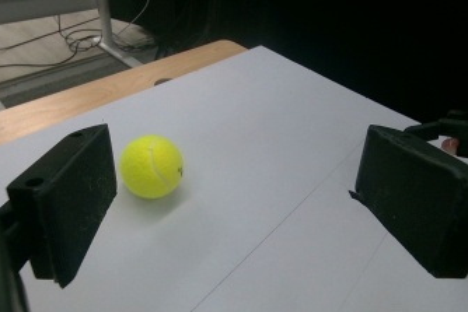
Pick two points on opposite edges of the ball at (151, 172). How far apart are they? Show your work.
Real size ~ 6.5 cm
Edges: (151, 135), (151, 199)
Apparent size = 199 - 135 = 64 px
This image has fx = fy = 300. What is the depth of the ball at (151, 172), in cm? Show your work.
Depth = focal length * real size / apparent size = 300 * 6.5 / 64 = 30.5 cm
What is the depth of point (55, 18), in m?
2.237
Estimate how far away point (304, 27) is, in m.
1.257
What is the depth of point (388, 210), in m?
0.088
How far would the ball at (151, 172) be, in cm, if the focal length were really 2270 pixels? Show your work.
Depth = focal length * real size / apparent size = 2270 * 6.5 / 64 = 230.5 cm
